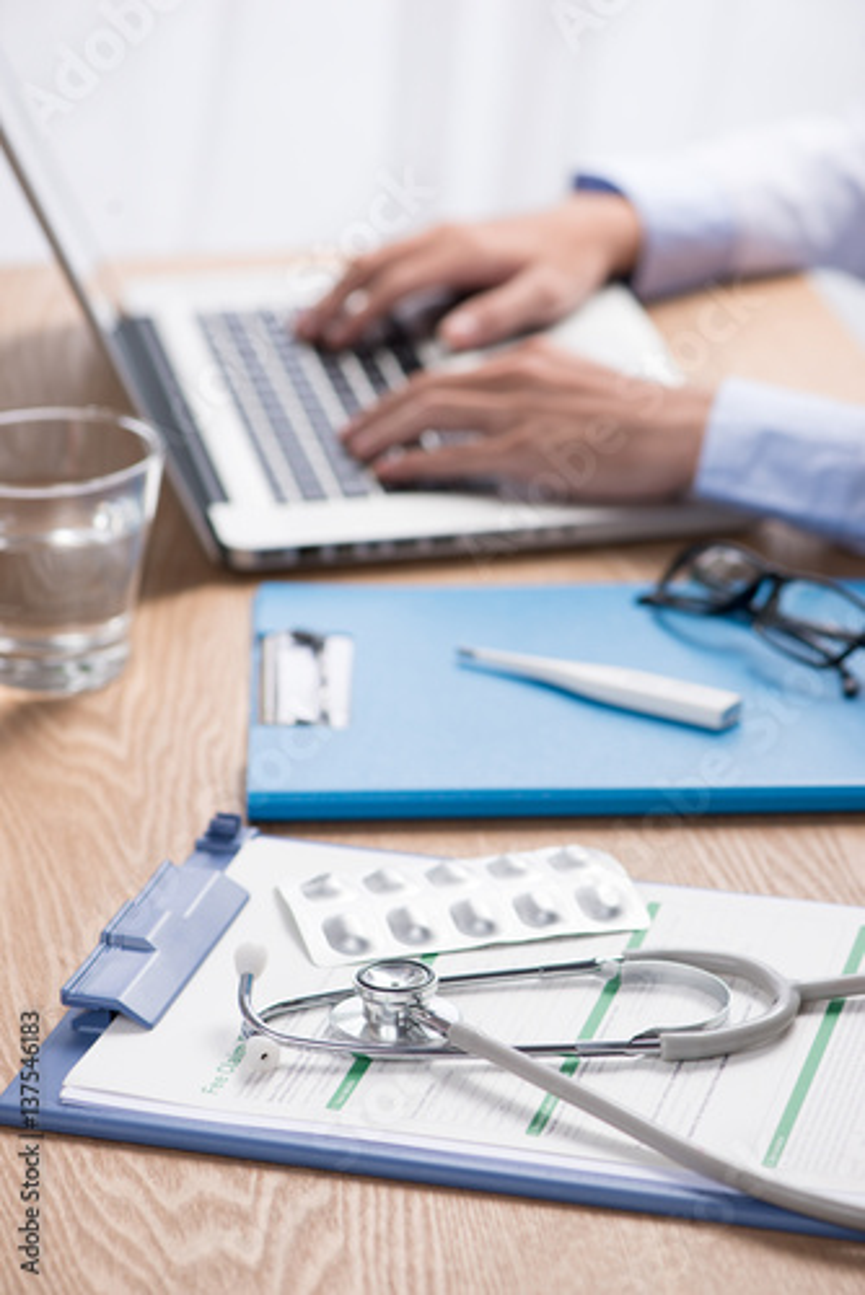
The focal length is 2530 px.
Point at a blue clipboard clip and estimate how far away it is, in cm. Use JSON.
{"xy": [161, 933], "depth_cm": 83.9}
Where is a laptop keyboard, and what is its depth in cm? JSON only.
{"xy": [301, 400], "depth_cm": 124.3}
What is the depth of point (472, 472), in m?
1.18
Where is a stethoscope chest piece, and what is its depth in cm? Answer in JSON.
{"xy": [392, 1006], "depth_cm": 78.8}
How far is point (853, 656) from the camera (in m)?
1.04
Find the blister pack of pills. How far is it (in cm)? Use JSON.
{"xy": [459, 902], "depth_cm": 86.4}
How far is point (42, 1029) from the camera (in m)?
0.81
